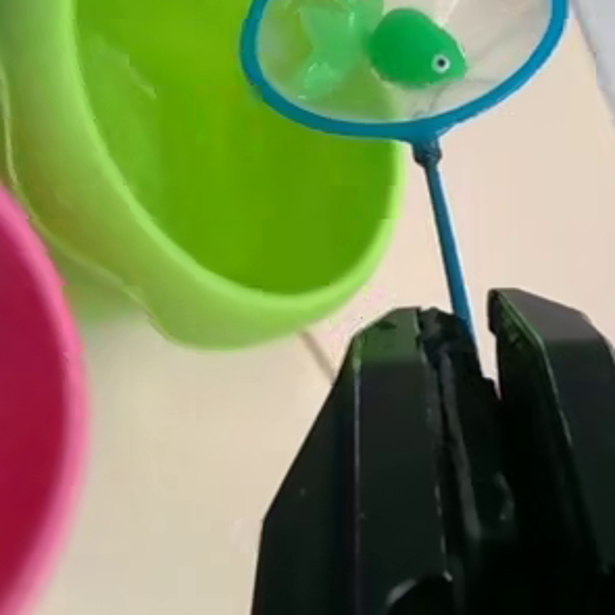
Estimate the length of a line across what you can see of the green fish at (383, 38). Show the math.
Real span: about 3.3 cm
Edge pixels: (310, 44), (450, 33)
Span in pixels = sqrt((450 - 310)^2 + (44 - 33)^2) = 140 px
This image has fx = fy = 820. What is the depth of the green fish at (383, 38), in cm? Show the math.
Depth = focal length * real span / span in pixels = 820 * 3.3 / 140 = 19.3 cm
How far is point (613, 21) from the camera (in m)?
0.547
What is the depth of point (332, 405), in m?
0.072
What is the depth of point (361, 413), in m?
0.068
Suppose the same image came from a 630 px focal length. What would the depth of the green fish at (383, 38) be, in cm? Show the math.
Depth = focal length * real span / span in pixels = 630 * 3.3 / 140 = 14.8 cm
